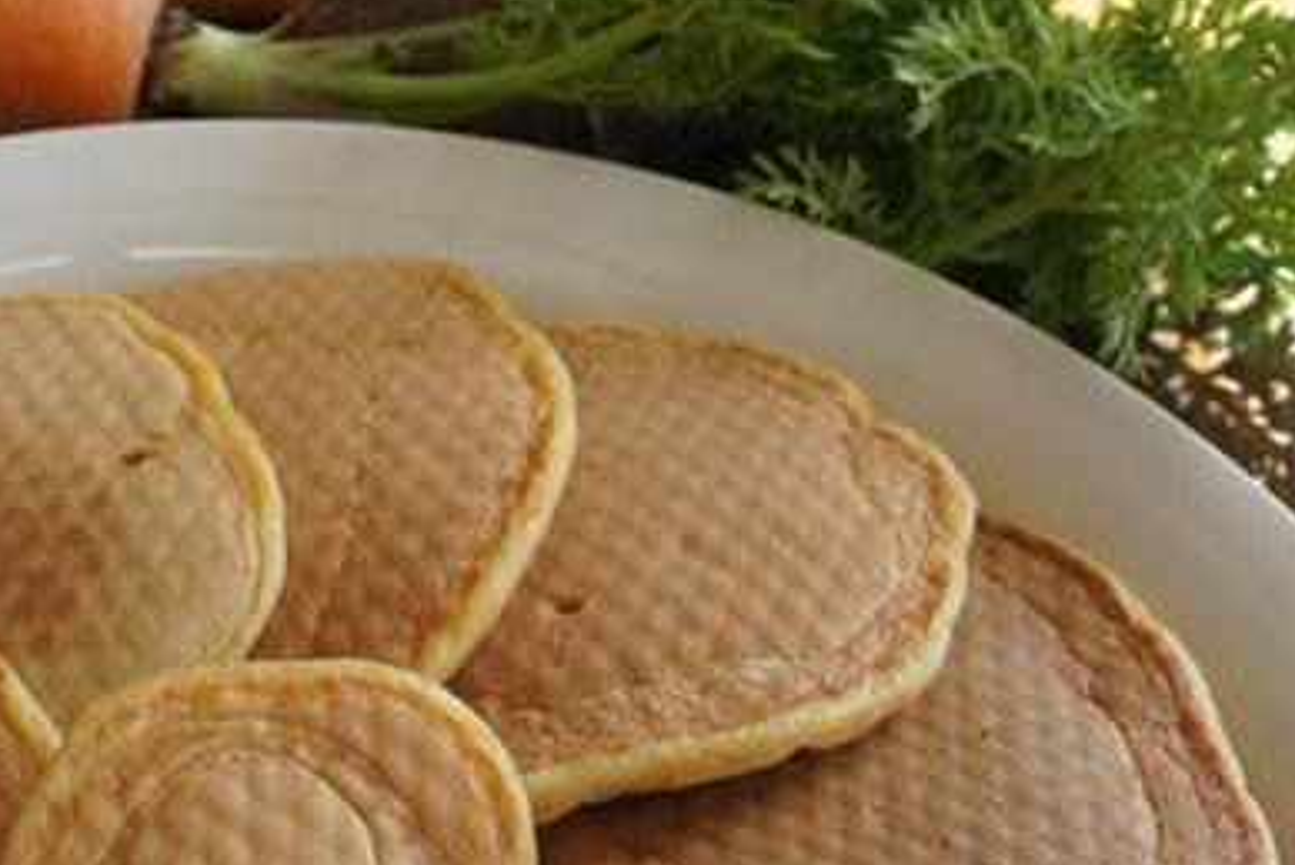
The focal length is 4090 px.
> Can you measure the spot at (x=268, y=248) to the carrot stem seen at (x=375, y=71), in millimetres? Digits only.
56
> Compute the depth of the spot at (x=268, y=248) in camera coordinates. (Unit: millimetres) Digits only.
550
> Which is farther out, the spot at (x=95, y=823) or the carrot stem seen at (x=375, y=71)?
carrot stem seen at (x=375, y=71)
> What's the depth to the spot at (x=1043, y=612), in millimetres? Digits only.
495
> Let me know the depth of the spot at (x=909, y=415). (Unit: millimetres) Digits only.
527
